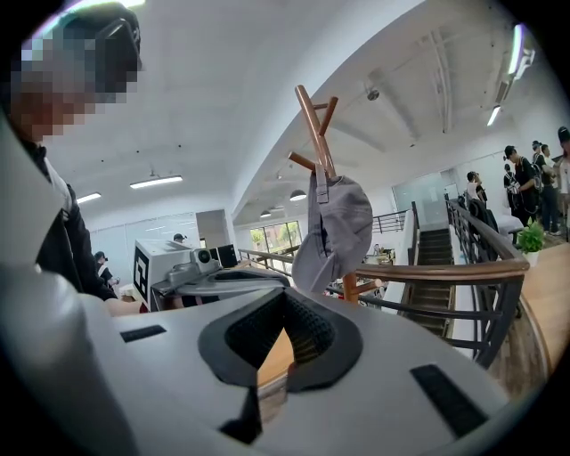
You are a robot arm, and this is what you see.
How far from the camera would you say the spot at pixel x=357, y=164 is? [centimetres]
526.6
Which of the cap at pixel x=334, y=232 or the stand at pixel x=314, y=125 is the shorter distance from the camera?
cap
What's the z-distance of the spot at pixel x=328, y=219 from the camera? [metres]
0.199
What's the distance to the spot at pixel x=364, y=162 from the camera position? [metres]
5.132
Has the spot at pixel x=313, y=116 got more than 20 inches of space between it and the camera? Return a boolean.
false
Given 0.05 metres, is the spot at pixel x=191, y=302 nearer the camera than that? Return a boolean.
false
